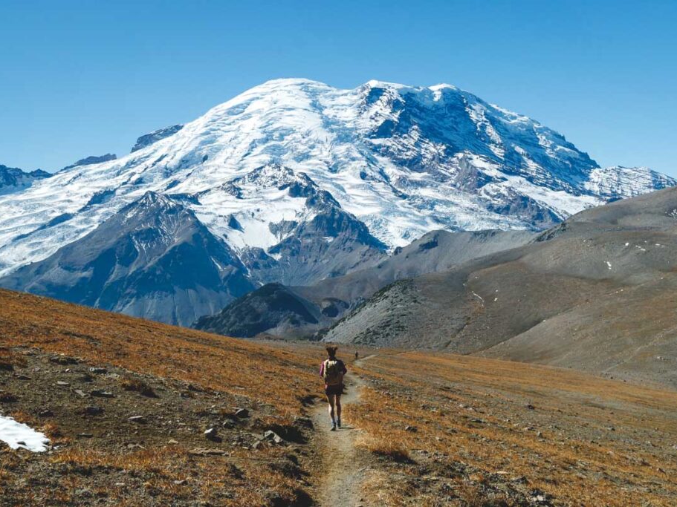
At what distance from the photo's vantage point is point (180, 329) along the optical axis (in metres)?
72.8

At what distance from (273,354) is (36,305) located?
23562 millimetres

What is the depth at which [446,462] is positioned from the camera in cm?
2195

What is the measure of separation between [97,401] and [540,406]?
42343 mm

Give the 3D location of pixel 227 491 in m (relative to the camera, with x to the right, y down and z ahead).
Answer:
(-2.95, 6.32, 16.33)

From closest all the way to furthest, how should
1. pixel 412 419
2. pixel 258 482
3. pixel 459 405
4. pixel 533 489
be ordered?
pixel 258 482
pixel 533 489
pixel 412 419
pixel 459 405

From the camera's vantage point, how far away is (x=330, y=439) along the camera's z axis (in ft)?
82.2

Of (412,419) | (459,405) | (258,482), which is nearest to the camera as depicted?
(258,482)

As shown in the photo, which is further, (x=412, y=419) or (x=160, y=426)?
(x=412, y=419)

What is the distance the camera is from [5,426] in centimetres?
1808

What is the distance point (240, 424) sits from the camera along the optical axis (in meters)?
24.1

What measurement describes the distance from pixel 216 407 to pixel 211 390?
169 inches

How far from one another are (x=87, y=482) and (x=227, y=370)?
23.8 m

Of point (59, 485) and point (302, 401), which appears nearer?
point (59, 485)

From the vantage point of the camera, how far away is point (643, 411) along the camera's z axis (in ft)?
208

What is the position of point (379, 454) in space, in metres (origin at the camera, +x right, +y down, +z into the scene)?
(1.43, 7.06, 21.57)

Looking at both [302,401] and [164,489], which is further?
[302,401]

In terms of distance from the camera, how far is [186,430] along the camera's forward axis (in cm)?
2187

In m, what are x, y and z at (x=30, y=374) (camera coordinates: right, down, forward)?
(-11.93, 4.70, 24.00)

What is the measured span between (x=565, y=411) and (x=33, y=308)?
150 ft

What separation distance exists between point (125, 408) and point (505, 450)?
16.5m

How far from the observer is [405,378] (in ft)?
206

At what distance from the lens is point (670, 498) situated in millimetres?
24020
